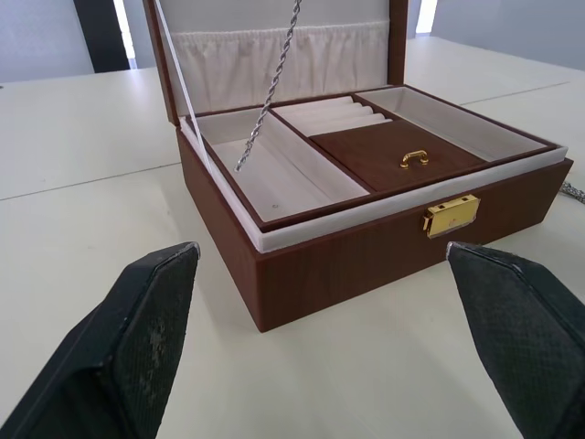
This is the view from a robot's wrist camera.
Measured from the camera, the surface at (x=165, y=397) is 3.0 inches away.
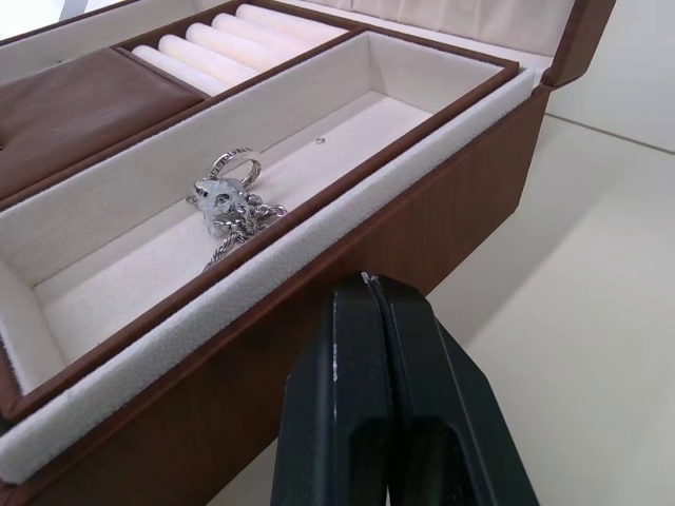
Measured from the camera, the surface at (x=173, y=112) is 5.1 inches away.
